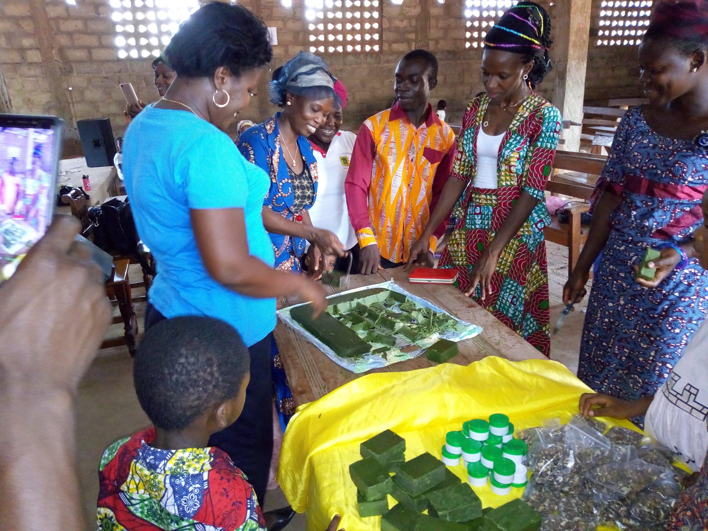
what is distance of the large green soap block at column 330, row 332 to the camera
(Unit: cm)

214.1 cm

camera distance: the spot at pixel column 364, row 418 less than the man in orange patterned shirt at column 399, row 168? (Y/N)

Y

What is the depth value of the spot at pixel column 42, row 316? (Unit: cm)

111.2 cm

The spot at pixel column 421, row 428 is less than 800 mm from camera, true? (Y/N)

N

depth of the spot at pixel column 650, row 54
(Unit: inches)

82.5 in

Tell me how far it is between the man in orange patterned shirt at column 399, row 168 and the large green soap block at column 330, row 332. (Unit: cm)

107.2 cm

